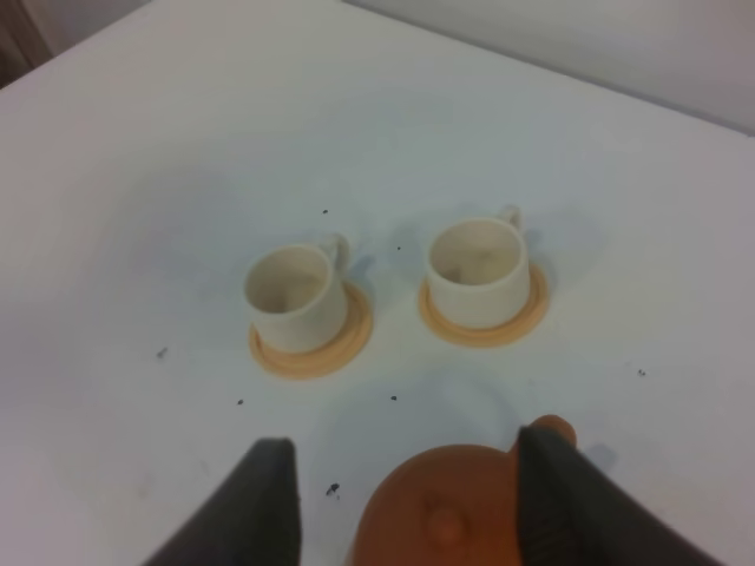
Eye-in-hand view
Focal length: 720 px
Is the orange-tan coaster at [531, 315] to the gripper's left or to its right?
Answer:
right
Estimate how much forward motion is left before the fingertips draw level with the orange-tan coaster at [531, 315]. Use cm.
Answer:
25.3 centimeters
